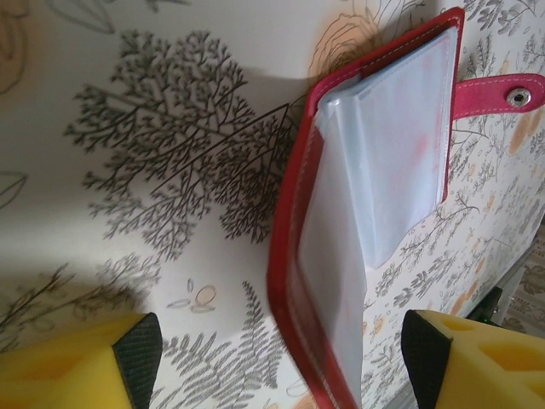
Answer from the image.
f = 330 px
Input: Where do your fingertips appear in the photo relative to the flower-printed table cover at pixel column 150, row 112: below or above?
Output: Below
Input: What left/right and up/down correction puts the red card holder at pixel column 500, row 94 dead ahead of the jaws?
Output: Right 10.4 centimetres, up 5.1 centimetres
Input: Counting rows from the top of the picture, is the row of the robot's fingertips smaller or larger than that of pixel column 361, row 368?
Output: Smaller
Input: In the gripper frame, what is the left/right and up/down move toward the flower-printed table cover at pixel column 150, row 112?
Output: Left 3.1 centimetres, up 5.7 centimetres
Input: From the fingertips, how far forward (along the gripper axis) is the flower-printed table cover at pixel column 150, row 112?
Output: Approximately 1.0 centimetres
